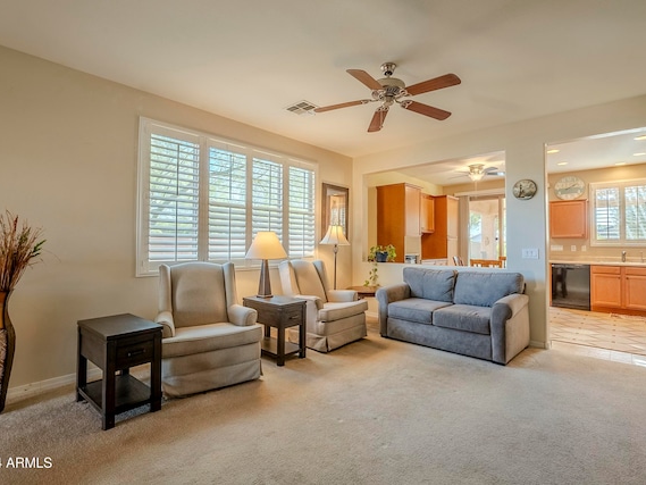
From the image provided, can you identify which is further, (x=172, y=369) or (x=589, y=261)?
(x=589, y=261)

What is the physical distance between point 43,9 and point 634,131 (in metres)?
5.44

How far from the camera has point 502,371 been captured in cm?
330

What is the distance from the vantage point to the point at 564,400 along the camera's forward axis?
105 inches

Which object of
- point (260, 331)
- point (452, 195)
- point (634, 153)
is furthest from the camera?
point (452, 195)

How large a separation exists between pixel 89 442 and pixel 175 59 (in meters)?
2.96

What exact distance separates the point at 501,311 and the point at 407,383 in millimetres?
1293

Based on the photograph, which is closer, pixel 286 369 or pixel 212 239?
pixel 286 369

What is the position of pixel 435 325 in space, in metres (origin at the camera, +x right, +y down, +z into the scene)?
(1.35, 0.99, 3.99)

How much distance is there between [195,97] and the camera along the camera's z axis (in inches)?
146

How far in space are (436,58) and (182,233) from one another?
3093 millimetres

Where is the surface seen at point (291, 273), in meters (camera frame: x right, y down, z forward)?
(-0.41, 0.40, 4.42)

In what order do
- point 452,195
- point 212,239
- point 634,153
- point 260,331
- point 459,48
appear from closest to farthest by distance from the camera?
1. point 459,48
2. point 260,331
3. point 212,239
4. point 634,153
5. point 452,195

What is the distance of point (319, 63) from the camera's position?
296cm

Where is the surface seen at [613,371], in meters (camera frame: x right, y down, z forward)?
(2.89, 1.28, 3.25)

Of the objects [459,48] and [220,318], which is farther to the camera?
[220,318]

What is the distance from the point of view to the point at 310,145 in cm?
532

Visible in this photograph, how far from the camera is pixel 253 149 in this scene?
4525mm

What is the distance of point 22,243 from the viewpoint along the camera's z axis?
2.67m

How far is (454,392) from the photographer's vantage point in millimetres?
2845

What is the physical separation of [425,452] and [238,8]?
10.2 ft

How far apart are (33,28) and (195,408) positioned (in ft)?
10.2

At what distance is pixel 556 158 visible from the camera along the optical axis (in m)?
5.73
